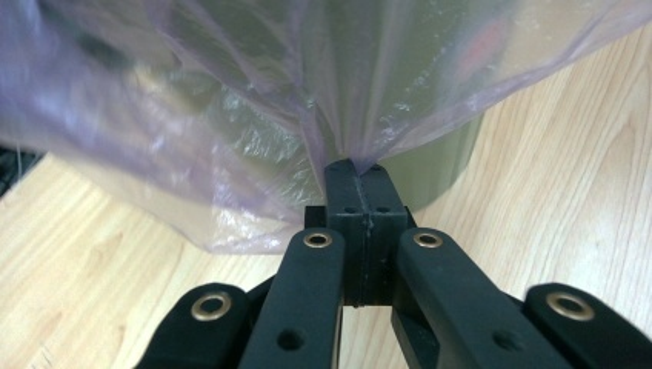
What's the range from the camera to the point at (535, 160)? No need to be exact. 20 cm
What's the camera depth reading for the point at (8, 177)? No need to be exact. 150 cm
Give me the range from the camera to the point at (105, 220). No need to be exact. 28 cm
